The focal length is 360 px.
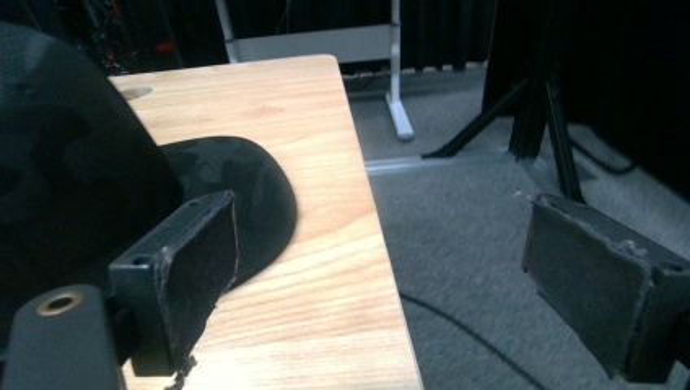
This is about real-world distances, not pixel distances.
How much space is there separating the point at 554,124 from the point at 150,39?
174.1 cm

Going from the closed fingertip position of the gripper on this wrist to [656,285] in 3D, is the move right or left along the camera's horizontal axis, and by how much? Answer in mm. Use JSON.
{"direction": "right", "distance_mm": 43}

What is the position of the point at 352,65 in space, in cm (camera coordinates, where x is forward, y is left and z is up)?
(211.2, -4.7, 77.1)

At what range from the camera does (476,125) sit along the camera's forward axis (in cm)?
127.7

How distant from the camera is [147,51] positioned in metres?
1.69

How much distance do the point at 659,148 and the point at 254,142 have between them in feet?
4.12

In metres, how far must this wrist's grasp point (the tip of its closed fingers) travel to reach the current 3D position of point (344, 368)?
0.06

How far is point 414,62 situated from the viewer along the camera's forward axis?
6.993 ft

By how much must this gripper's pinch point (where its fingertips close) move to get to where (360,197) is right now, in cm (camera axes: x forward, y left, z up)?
(10.7, -0.1, 0.5)

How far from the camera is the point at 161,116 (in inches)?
14.18

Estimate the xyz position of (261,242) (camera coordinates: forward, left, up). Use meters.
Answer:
(0.188, 0.044, -0.026)

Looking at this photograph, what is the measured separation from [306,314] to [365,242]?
0.05 m

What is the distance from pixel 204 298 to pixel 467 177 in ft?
4.10

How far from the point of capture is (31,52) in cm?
15.5

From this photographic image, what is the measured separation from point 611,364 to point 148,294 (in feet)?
0.28

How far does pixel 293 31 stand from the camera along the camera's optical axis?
73.56 inches

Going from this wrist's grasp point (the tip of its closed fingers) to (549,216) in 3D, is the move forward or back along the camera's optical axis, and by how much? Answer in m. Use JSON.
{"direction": "back", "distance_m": 0.028}

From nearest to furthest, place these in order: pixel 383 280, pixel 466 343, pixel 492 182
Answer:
1. pixel 383 280
2. pixel 466 343
3. pixel 492 182

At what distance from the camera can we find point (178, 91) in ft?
1.37

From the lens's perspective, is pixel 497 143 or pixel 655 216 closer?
pixel 655 216

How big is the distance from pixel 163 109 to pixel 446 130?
52.41 inches

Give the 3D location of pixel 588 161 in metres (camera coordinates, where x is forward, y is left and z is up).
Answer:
(1.197, -0.831, 0.113)

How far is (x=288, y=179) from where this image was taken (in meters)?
0.24

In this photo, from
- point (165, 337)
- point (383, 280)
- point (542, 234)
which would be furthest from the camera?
point (383, 280)

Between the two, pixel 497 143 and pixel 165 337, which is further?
pixel 497 143

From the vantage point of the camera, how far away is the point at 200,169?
24.6cm

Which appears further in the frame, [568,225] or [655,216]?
[655,216]
